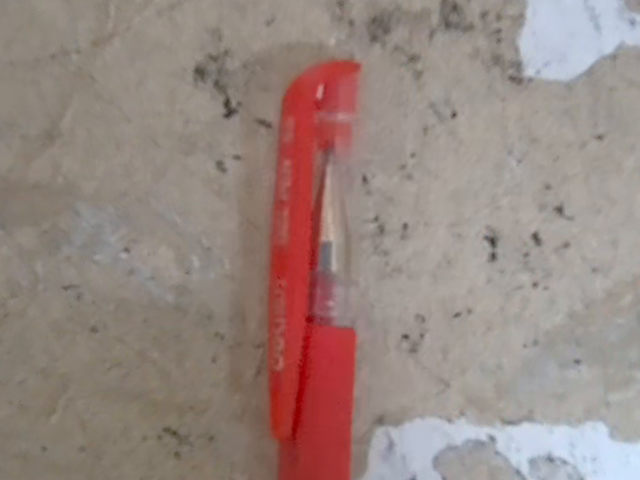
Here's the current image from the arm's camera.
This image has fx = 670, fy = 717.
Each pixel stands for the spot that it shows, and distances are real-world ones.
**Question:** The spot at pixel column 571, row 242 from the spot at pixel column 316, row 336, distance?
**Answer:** 4.4 centimetres

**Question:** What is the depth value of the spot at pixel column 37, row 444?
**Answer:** 9.3 centimetres

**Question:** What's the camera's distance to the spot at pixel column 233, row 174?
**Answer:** 10.3 centimetres

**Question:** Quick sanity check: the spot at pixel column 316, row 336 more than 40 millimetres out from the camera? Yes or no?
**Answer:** yes

